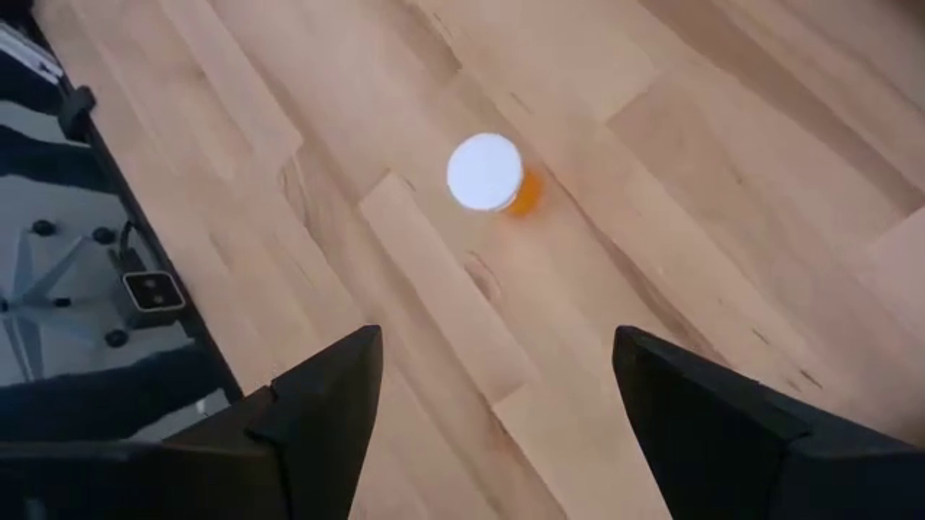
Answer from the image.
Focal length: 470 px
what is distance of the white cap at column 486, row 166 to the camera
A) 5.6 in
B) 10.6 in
B

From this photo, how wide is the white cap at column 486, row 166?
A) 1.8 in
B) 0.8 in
A

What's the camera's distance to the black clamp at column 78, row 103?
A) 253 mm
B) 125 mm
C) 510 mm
C

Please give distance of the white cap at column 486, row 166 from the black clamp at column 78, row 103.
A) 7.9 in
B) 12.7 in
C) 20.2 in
C

